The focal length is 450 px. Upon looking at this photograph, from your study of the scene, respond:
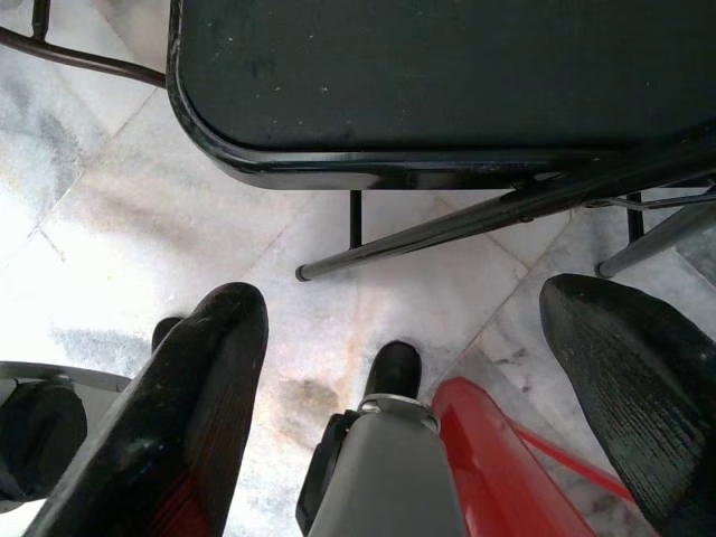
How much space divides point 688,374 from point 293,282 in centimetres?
60.9

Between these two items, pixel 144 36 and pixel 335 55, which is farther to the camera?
pixel 144 36

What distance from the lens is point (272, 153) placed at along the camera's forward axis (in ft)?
0.809

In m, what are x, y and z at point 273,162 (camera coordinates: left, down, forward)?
(0.045, -0.055, 0.247)

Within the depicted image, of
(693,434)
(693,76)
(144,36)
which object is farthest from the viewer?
(144,36)

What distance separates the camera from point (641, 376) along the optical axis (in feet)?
0.226

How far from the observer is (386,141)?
23.9 centimetres

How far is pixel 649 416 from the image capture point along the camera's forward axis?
2.70 inches

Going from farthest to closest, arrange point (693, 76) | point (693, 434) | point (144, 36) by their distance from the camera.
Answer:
point (144, 36) > point (693, 76) > point (693, 434)

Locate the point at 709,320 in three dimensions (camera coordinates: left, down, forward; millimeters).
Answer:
(-478, 77, 606)

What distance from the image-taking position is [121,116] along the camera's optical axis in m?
0.697

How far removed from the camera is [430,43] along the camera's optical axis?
24.1cm

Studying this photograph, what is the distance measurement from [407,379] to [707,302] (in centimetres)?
42.2

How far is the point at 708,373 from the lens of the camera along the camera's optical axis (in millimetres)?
62

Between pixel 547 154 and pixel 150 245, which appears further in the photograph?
pixel 150 245

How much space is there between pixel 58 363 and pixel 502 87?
0.713 meters

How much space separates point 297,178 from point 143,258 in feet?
1.643

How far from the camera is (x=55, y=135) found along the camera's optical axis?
706 mm

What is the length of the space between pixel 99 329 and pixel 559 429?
0.673 meters

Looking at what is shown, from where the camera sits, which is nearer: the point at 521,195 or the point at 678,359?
the point at 678,359

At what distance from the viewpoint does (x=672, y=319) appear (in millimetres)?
72

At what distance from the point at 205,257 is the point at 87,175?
233 millimetres

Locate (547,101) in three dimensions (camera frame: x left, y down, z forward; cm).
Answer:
(-9.9, -8.4, 23.2)
